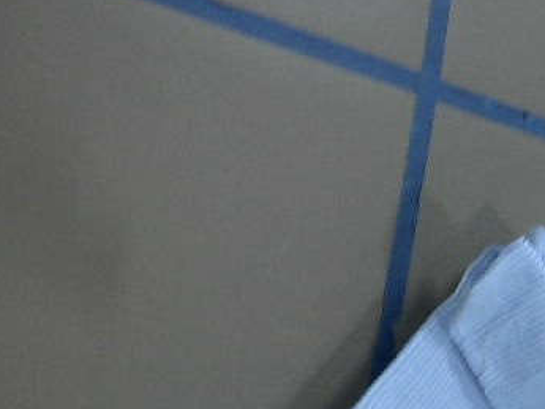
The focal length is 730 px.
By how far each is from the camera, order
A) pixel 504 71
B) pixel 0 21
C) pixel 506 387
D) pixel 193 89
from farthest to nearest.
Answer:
pixel 504 71 > pixel 506 387 > pixel 193 89 > pixel 0 21

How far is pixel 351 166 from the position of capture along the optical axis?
0.932 feet

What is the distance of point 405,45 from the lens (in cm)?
29.5

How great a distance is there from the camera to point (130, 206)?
247 mm

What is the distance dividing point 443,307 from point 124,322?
121 millimetres

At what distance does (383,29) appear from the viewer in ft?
0.957

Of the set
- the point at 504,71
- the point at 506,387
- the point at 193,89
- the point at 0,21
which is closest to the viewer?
the point at 0,21

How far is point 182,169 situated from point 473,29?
14.0cm

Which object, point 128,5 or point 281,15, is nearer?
point 128,5

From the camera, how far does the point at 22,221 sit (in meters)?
0.232

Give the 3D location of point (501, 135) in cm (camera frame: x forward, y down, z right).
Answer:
(31.0, -2.9, 9.5)

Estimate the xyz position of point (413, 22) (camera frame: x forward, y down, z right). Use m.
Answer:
(0.298, -0.073, 0.056)

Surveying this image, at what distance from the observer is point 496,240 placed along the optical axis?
0.310 m

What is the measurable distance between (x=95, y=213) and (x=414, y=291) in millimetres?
128

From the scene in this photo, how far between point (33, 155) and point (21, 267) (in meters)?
0.036

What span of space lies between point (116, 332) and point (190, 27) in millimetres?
109

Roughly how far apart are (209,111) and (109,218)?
52mm

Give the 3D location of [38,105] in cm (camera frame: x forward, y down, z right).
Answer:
(23.7, -3.2, -7.6)

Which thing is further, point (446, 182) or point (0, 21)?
point (446, 182)

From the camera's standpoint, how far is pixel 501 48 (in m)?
0.313

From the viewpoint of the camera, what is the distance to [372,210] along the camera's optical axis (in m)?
0.287

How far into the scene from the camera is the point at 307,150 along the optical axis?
27.6 centimetres
